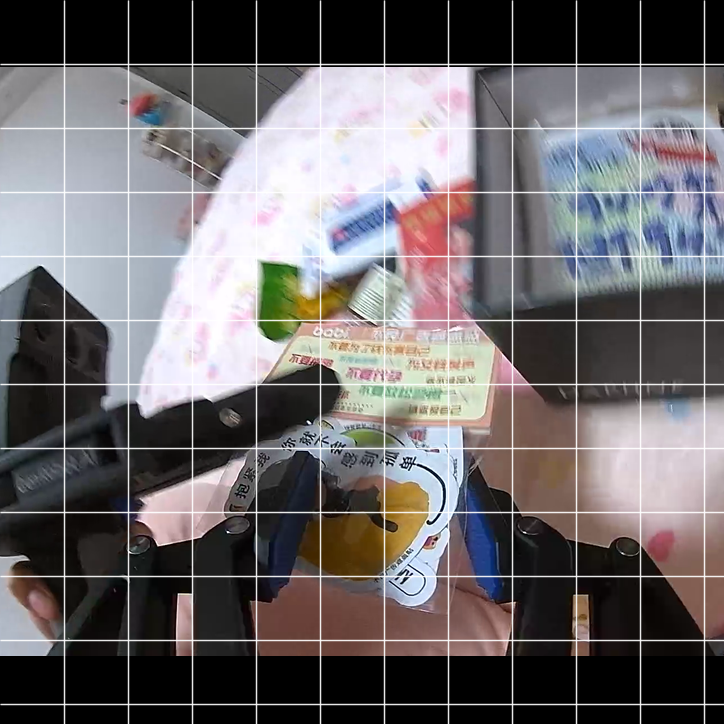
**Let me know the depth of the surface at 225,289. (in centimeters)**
The surface at 225,289 sits about 72.8cm away.

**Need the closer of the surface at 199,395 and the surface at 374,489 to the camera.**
Pretty sure it's the surface at 374,489.

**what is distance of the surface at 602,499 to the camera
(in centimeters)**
Its depth is about 15.8cm.

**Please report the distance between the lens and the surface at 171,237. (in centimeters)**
About 209.9cm from the camera.

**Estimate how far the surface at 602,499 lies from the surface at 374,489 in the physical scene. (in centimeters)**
My estimate is 14.9cm.

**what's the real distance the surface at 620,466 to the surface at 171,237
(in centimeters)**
My estimate is 264.2cm.

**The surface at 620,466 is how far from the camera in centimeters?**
15.8cm.

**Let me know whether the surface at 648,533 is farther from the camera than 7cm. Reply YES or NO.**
YES

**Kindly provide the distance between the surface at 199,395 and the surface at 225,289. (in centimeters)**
It comes to 24.2cm.

